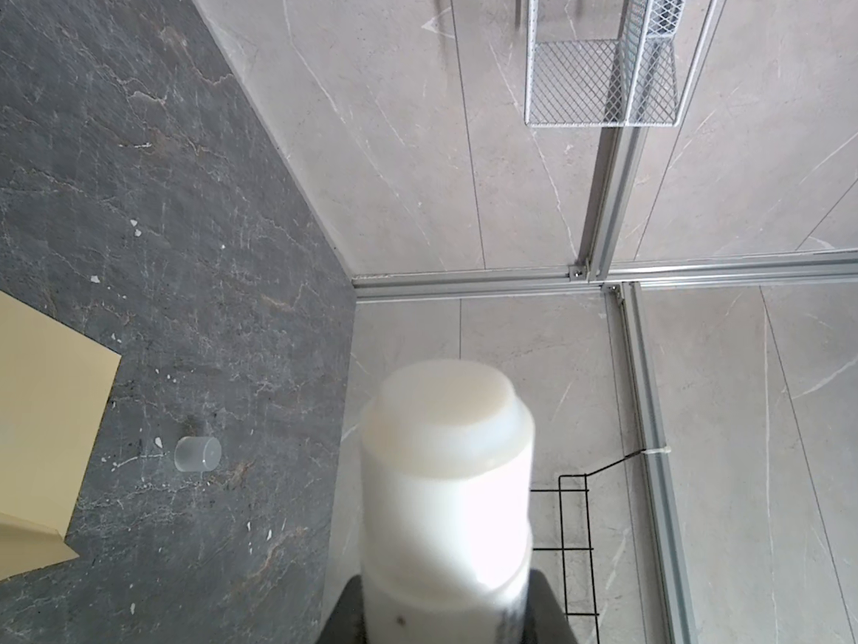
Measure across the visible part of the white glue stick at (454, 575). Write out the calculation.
Physical size ≈ 2.2 cm
Edges: (361, 575), (527, 576)
Size in pixels = √((527 - 361)² + (576 - 575)²) = 166 px
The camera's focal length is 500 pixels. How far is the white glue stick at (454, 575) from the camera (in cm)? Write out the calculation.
Distance from the camera = focal length × physical size / size in pixels = 500 × 2.2 / 166 = 6.6 cm
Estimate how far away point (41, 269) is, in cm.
28.5
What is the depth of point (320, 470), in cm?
67.2
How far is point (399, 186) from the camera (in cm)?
68.5
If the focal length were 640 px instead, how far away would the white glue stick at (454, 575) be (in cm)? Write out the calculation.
Distance from the camera = focal length × physical size / size in pixels = 640 × 2.2 / 166 = 8.5 cm
